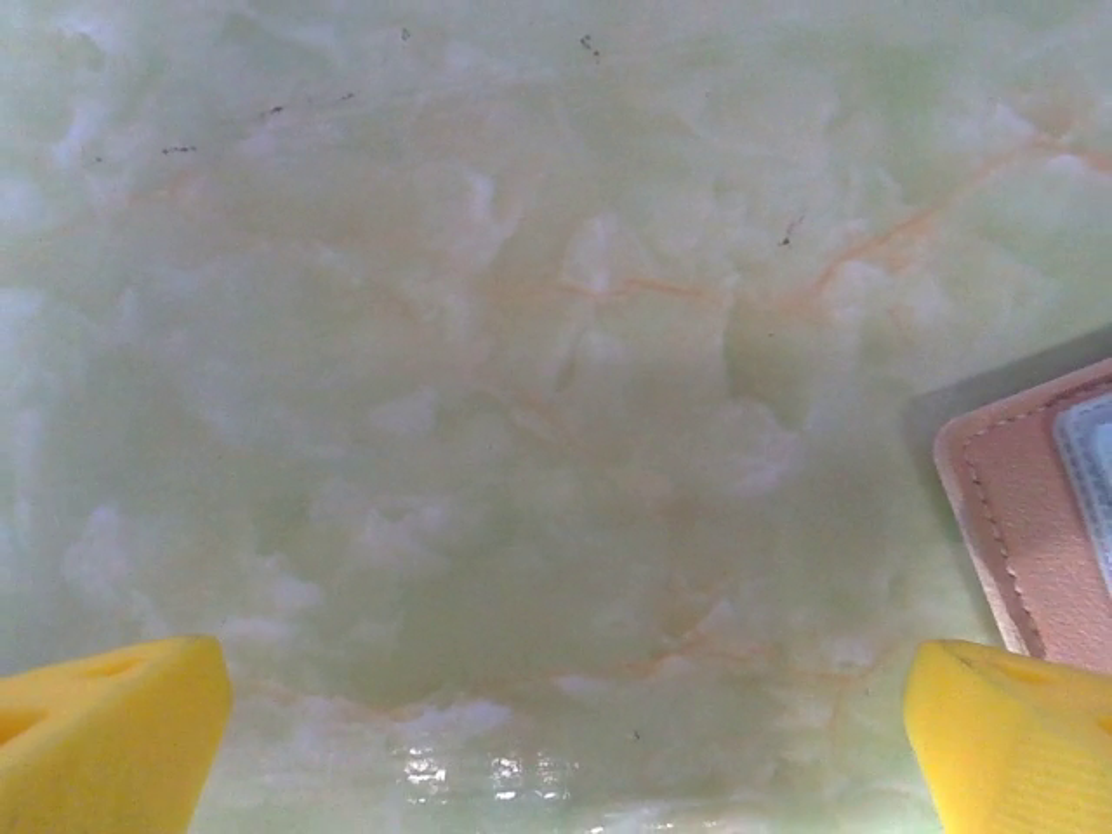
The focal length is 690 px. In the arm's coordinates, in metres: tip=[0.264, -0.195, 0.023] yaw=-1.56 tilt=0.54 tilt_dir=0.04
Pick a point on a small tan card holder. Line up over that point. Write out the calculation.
Small tan card holder: at (1025, 464)
Going straight down, the gripper lands at: (565, 609)
Gap right in the picture ~ 0.070 m
Gap up in the picture ~ 0.023 m
Picture right, in the arm's axes = (cos(yaw), sin(yaw)) = (cos(-1.56), sin(-1.56)) = (0.011, -1.000)
Picture up, in the arm's axes = (-sin(yaw), cos(yaw)) = (1.000, 0.011)
Move = gap right * picture right + gap up * picture up = 0.070 * (0.011, -1.000) + 0.023 * (1.000, 0.011) = (0.024, -0.070) m
New position = tip + move = (0.264, -0.195) + (0.024, -0.070) = (0.288, -0.265) m
Length of the move = sqrt(0.024**2 + (-0.070)**2) = 0.074 m
Lined up before the move (within 0.02 m)? 0.074 >= 0.02, so no
